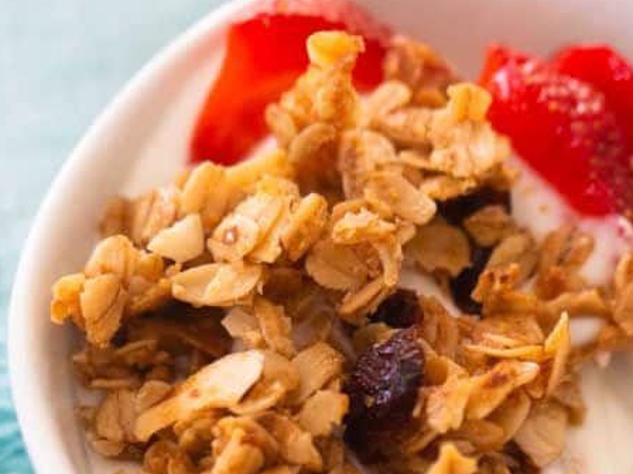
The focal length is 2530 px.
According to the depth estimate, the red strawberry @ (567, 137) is 356 millimeters from the camera.
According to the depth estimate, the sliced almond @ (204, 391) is 327 millimeters from the camera.
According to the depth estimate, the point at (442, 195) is 341 millimeters from the camera.
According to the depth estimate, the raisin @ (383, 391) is 325 millimeters from the camera.
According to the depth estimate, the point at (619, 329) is 349 millimeters from the camera.
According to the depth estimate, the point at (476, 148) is 344 millimeters from the camera.
